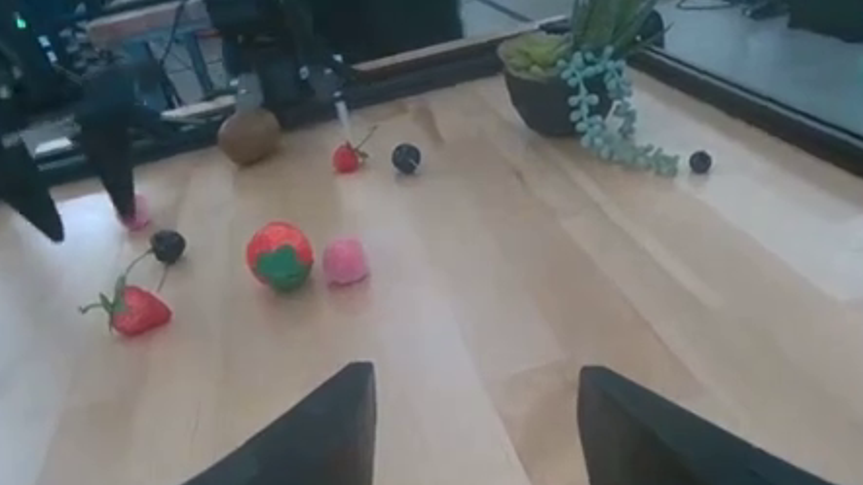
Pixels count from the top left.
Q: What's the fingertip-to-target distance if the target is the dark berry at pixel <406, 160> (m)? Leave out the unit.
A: 0.441
